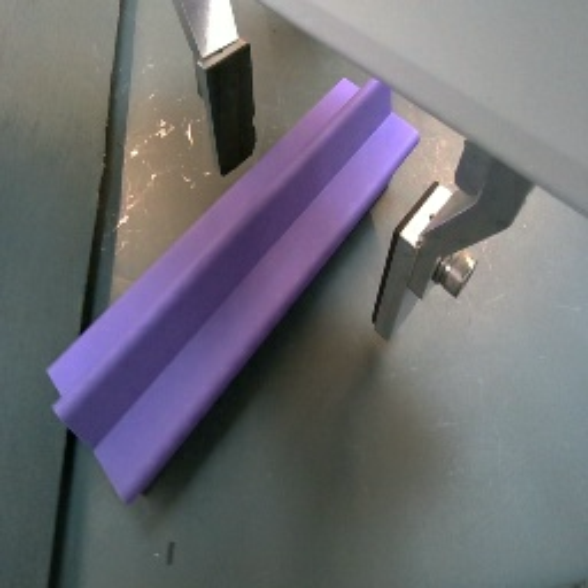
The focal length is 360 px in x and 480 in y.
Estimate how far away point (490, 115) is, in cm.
6.0
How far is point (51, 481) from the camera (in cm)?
11.6
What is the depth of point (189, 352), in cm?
11.6
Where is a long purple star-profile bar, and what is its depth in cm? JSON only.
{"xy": [136, 384], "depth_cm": 10.8}
